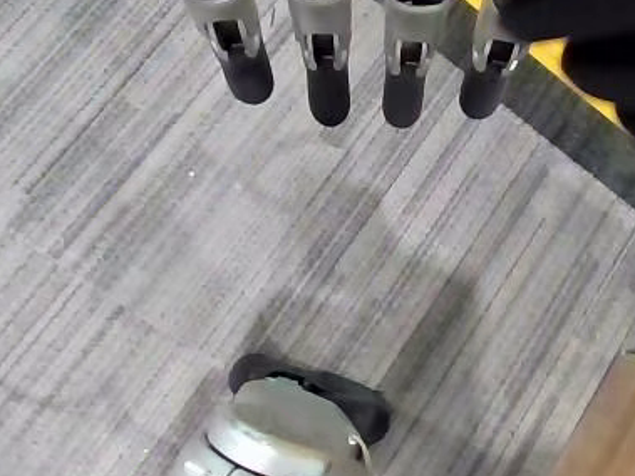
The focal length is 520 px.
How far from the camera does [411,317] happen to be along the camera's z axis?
578 millimetres

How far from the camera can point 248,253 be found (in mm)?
565

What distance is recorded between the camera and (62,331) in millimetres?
542

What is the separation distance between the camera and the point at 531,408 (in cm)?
57.7

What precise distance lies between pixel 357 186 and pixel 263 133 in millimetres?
117

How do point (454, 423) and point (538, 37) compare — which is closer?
point (538, 37)

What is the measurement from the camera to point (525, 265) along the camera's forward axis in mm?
593

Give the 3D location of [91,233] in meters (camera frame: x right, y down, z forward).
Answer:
(-0.228, -0.004, 0.553)

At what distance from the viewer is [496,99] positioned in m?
0.174

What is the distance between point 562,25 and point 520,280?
574 mm

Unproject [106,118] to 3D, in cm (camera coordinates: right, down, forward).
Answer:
(-21.7, -12.3, 56.5)

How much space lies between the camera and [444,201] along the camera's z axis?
59.2 centimetres

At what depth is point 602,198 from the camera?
23.90 inches

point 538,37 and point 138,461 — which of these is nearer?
point 538,37

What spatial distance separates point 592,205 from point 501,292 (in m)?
0.158

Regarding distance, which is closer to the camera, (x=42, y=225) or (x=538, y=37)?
(x=538, y=37)

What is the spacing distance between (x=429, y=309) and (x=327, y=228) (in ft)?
0.483
